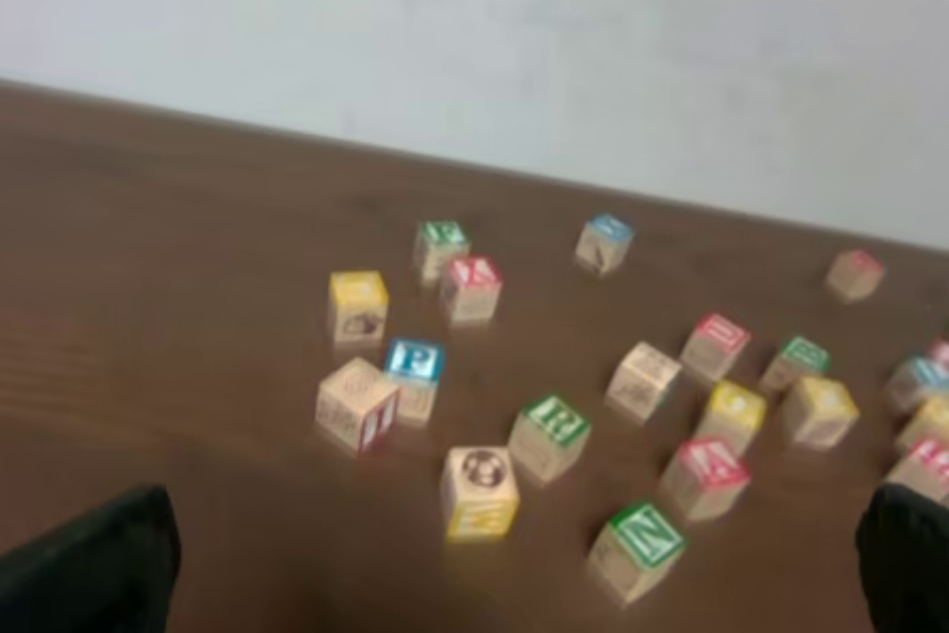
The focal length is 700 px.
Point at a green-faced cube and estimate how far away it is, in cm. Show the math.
Position in the image: (553, 429)
Endpoints: (523, 412), (572, 462)
Size in pixels = sqrt((572 - 523)^2 + (462 - 412)^2) = 70 px
Physical size ≈ 3.8 cm
Depth = focal length * physical size / size in pixels = 700 * 3.8 / 70 = 38.0 cm
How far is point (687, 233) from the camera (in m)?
0.630
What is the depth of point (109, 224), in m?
0.458
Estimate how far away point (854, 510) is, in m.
0.406
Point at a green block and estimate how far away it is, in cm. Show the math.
Position in the image: (642, 527)
Endpoints: (625, 510), (668, 557)
Size in pixels = sqrt((668 - 625)^2 + (557 - 510)^2) = 64 px
Physical size ≈ 2.8 cm
Depth = focal length * physical size / size in pixels = 700 * 2.8 / 64 = 30.6 cm
